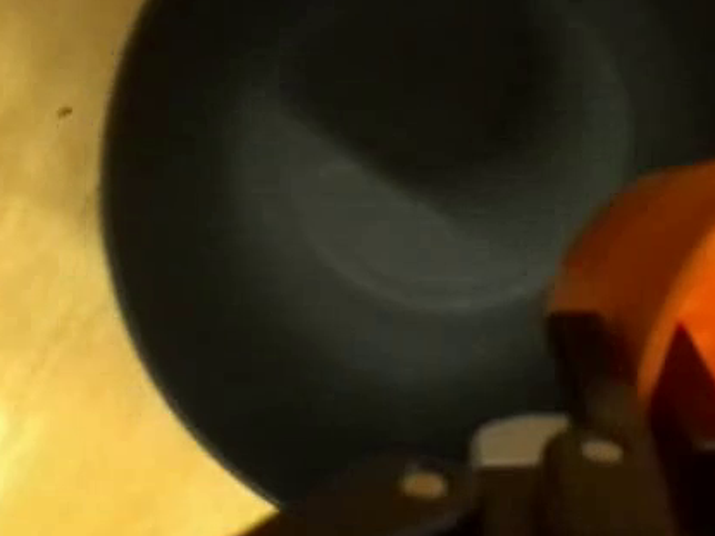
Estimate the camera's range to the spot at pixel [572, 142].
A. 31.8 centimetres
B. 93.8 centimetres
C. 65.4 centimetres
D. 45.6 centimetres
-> A. 31.8 centimetres
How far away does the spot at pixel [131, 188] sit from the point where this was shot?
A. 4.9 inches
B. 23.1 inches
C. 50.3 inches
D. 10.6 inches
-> D. 10.6 inches
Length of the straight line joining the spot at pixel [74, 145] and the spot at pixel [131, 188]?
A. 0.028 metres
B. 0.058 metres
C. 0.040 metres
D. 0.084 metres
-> B. 0.058 metres
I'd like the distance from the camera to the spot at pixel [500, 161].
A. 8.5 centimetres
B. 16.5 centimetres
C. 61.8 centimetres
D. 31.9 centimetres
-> D. 31.9 centimetres
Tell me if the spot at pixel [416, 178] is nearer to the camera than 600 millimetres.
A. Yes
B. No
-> A. Yes
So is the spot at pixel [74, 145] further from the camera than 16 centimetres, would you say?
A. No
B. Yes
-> B. Yes
